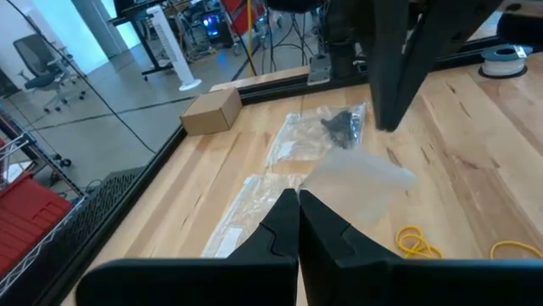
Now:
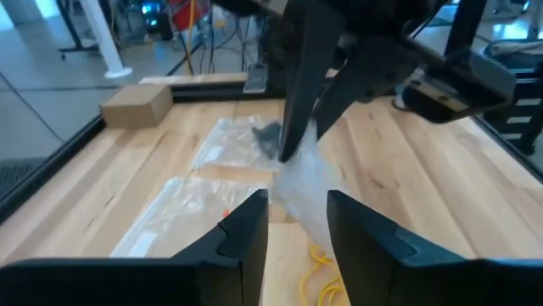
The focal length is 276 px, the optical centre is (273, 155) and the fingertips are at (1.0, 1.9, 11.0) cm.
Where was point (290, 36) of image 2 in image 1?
[357, 5]
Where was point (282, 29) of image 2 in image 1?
[346, 5]
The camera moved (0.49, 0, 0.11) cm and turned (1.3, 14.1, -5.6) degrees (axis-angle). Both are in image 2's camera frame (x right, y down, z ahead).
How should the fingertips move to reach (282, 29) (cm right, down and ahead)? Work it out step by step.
In image 1: (346, 5)
Lens distortion: small
With the camera's turn undone = (346, 5) rotated by (-1.3, -14.1, 5.6) degrees = (289, 23)
Disparity in x = 289 − 282 = 7 px, too small to triangulate
Depth ≈ 15.5 cm
Right of the camera = (x − centre x) × depth ÷ focal length = (282 − 273) × 15.5 ÷ 276 = 0.5 cm
Down from the camera = (y − centre y) × depth ÷ focal length = (29 − 155) × 15.5 ÷ 276 = -7.1 cm
From the fingertips = (right, down, depth) − fingertips = (0.5, -7.1, 15.5) − (1.0, 1.9, 11.0) = (-0.5, -9.0, 4.5) cm
Between the fingers? no
